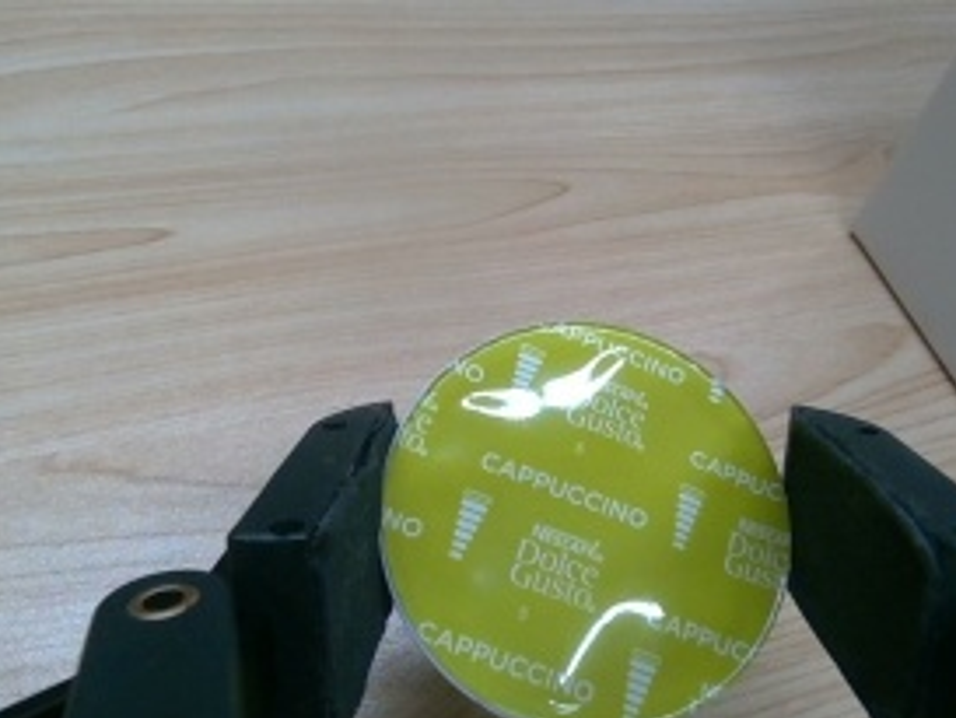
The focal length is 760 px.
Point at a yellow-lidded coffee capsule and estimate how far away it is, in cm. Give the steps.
Location: (583, 516)
Edges: (383, 528), (786, 528)
Size in pixels = 786 − 383 = 403 px
True size ≈ 4.6 cm
Distance from the camera = focal length × true size ÷ size in pixels = 760 × 4.6 ÷ 403 = 8.7 cm
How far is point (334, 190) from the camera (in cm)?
18.8
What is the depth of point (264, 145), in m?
0.194
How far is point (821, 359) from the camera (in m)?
0.178
